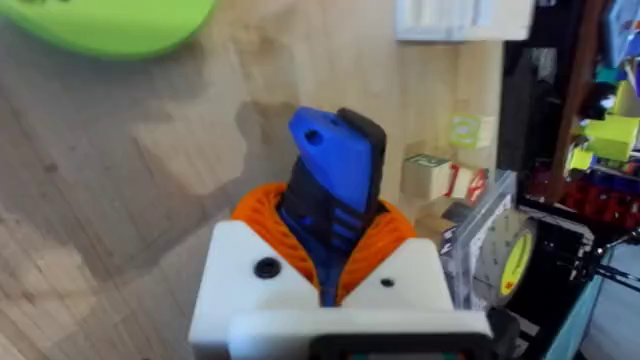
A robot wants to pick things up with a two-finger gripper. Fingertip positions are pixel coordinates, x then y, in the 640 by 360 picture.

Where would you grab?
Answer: [[393, 168], [441, 151]]

